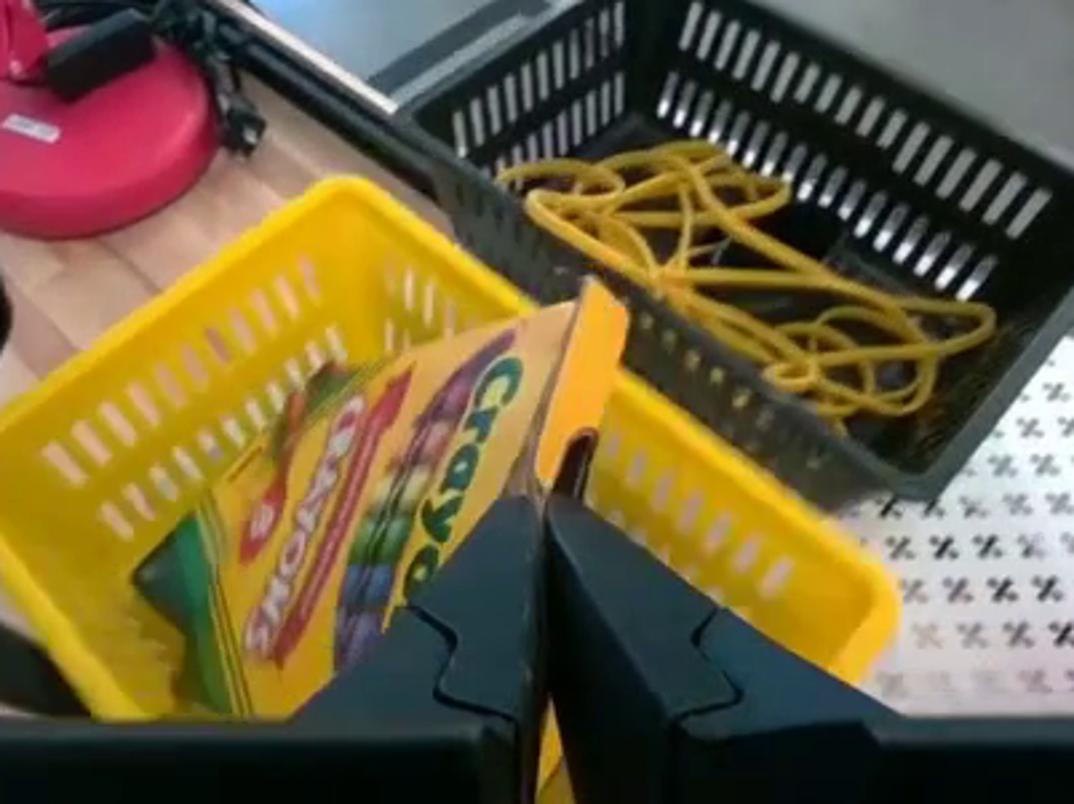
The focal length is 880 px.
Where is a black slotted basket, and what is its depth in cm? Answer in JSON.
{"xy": [663, 60], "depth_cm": 27.1}
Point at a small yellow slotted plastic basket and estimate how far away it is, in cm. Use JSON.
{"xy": [343, 284], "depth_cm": 23.1}
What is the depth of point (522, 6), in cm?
190.3
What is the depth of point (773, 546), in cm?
17.8
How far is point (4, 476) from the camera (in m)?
0.199
